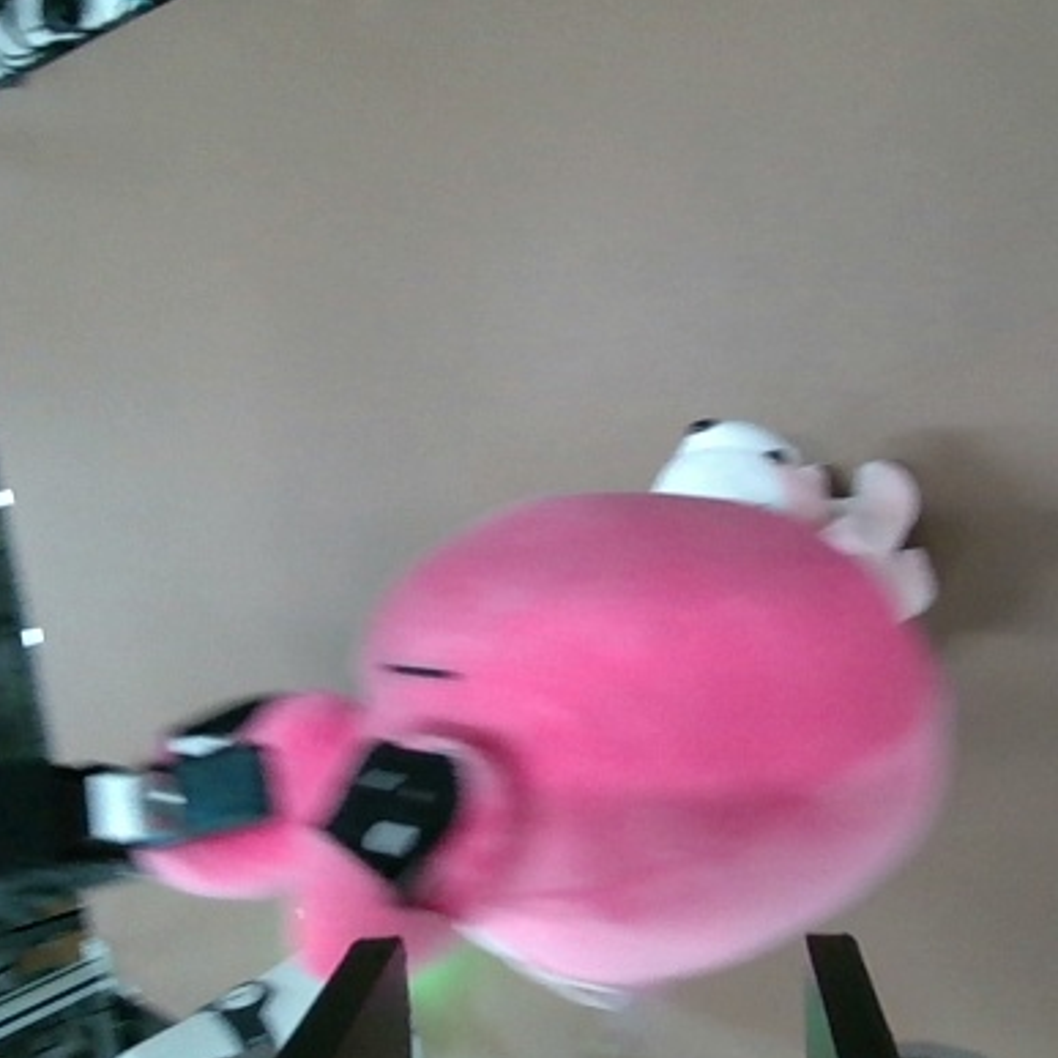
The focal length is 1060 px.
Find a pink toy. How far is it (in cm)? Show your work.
Position in the image: (687, 714)
Endpoints: (546, 501), (546, 980)
Size in pixels = 980 - 501 = 479 px
True size ~ 13.4 cm
Depth = focal length * true size / size in pixels = 1060 * 13.4 / 479 = 29.7 cm
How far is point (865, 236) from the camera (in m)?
0.615
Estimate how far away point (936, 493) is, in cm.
62.2
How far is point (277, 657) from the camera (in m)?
1.097
